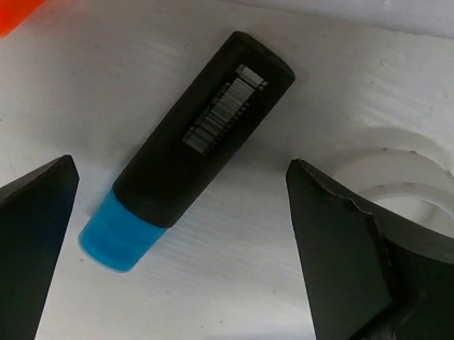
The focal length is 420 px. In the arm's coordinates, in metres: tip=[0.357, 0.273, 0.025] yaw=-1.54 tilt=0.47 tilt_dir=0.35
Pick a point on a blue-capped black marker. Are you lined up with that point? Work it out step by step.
Blue-capped black marker: at (204, 127)
Going straight down, the gripper lands at: (180, 169)
Gap right in the picture ≈ 0.010 m
Gap up in the picture ≈ 0.020 m
Picture right, in the arm's axes = (cos(yaw), sin(yaw)) = (cos(-1.54), sin(-1.54)) = (0.031, -1.000)
Picture up, in the arm's axes = (-sin(yaw), cos(yaw)) = (1.000, 0.031)
Move = gap right × picture right + gap up × picture up = 0.010 × (0.031, -1.000) + 0.020 × (1.000, 0.031) = (0.020, -0.009) m
New position = tip + move = (0.357, 0.273) + (0.020, -0.009) = (0.377, 0.264) m
Length of the move = √(0.020² + (-0.009)²) = 0.022 m
Lined up (within 0.02 m)? 0.022 ≥ 0.02, so no
